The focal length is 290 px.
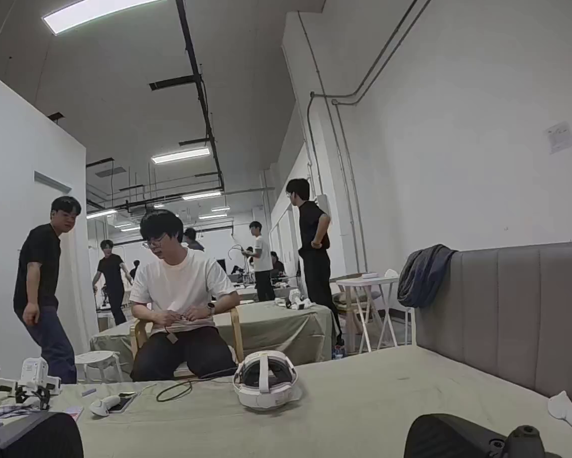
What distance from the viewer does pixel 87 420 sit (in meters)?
0.575

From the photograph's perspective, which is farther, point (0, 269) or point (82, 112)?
point (82, 112)

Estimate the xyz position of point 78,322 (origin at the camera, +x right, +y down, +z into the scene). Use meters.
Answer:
(-2.573, 1.077, 2.778)

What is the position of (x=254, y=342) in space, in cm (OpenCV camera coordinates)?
(-22.1, 83.6, 199.6)

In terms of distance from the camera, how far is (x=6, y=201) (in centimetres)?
179.6

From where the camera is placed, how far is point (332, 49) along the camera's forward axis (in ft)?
14.330

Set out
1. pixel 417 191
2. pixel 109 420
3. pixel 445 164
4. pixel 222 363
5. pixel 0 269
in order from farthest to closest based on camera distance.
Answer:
pixel 417 191, pixel 445 164, pixel 0 269, pixel 222 363, pixel 109 420

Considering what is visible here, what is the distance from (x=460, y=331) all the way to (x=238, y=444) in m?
0.788

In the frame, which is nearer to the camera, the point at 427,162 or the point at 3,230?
the point at 3,230

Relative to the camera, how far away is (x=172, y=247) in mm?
1386

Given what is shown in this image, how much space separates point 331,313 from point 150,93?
598.5 cm

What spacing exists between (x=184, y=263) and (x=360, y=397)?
1.120 metres

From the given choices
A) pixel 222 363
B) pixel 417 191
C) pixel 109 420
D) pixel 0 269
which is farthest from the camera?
pixel 417 191

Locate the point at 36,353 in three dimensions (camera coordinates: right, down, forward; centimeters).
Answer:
(-237.3, 110.1, 182.5)

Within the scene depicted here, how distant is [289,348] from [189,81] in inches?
230.24

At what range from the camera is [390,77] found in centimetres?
314.5

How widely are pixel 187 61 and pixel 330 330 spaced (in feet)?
18.130

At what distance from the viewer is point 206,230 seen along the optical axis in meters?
7.529

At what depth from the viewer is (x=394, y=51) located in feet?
9.525

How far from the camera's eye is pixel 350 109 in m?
4.230

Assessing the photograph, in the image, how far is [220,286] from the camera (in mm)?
1470

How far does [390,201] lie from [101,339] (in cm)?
363.2
